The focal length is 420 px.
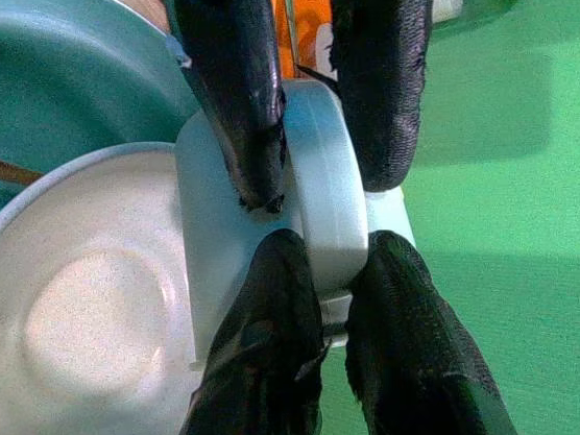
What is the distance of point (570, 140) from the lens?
0.294 m

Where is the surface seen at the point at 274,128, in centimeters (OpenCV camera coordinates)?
(-0.3, -1.6, 7.4)

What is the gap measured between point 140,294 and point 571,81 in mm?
346

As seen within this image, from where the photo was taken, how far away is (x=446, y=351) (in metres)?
0.060

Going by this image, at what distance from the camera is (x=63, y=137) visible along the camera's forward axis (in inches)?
7.14

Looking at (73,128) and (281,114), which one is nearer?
(281,114)

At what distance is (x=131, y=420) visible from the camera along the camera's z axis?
0.184m

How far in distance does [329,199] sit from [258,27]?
0.102 ft

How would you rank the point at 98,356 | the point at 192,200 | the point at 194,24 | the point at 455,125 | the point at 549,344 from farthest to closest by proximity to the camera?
1. the point at 455,125
2. the point at 549,344
3. the point at 98,356
4. the point at 192,200
5. the point at 194,24

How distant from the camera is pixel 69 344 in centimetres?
17.2

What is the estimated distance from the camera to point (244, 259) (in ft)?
0.315

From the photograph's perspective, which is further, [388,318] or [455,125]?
[455,125]

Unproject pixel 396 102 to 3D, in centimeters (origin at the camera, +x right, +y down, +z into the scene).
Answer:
(1.9, -2.0, 7.4)

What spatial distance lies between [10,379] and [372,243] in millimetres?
150

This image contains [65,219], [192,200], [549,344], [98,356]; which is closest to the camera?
[192,200]

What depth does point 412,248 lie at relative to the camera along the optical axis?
0.080m

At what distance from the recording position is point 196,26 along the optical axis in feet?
0.217

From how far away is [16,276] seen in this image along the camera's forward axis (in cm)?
14.8

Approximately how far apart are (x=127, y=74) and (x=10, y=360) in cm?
12.4

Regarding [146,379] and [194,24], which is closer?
[194,24]

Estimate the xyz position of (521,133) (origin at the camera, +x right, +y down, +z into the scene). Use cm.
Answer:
(17.8, -6.5, 31.7)

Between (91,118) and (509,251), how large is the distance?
255mm

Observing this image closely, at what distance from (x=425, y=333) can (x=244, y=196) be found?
0.045 m
